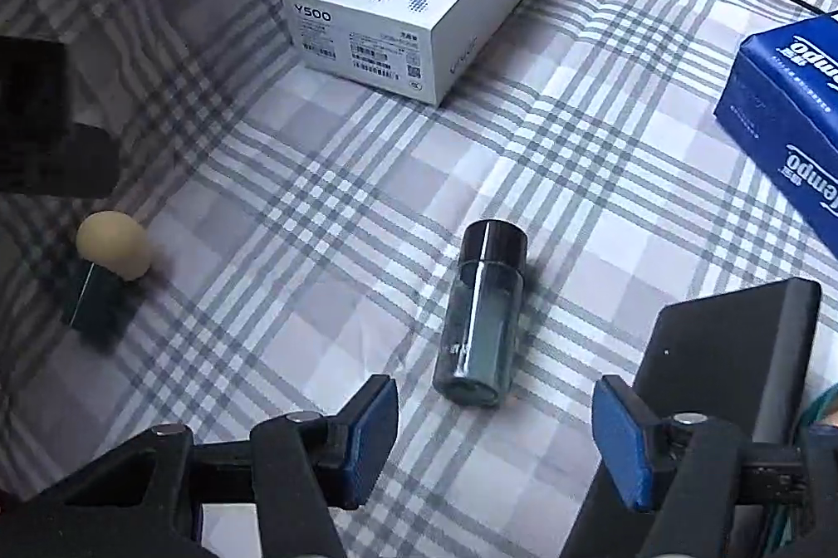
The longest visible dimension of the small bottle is 2.9 inches.
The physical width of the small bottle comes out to 1.1 inches.
